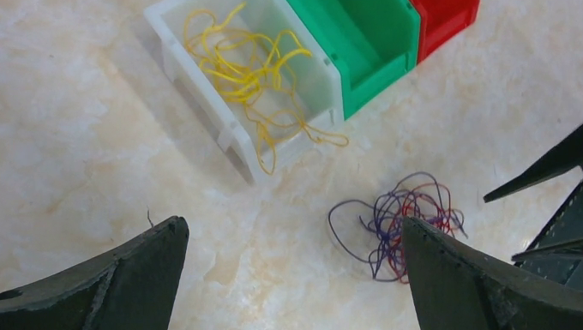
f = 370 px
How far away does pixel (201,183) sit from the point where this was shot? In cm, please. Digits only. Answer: 38.1
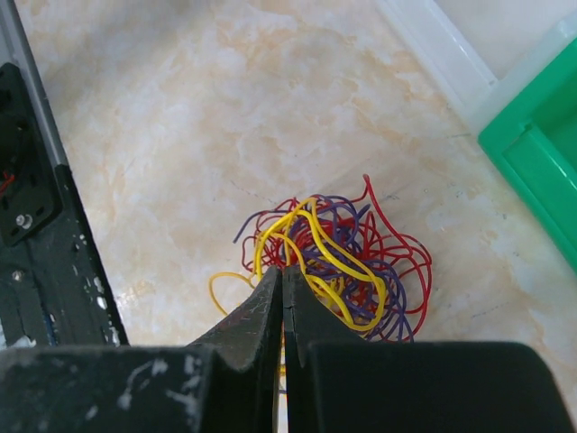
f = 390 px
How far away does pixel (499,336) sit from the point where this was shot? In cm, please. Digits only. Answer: 21.2
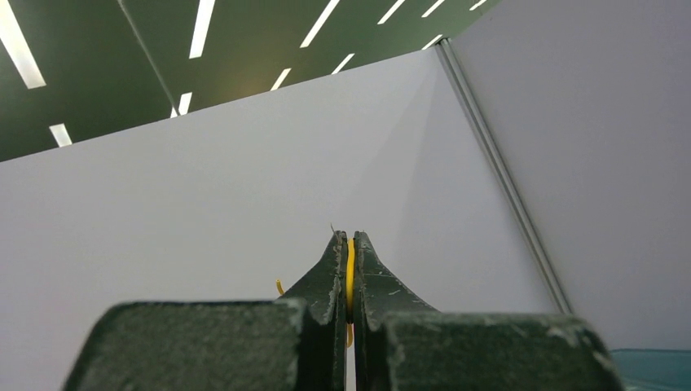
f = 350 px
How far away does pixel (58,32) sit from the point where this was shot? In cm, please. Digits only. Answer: 174.5
